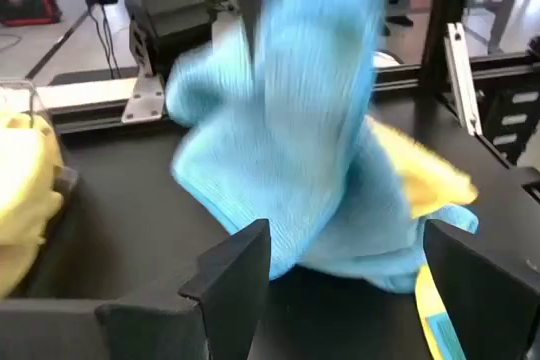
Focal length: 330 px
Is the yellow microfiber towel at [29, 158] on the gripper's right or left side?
left

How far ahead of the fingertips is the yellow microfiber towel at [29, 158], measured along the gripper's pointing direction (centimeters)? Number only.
15.3

